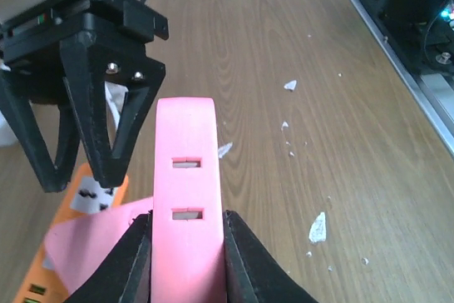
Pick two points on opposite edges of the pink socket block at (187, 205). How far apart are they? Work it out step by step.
Physical span ≈ 1.6 cm
Endpoints: (154, 205), (220, 205)
Span in pixels = 220 - 154 = 66 px
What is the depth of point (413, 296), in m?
0.23
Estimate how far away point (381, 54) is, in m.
0.40
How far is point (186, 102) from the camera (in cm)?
9.1
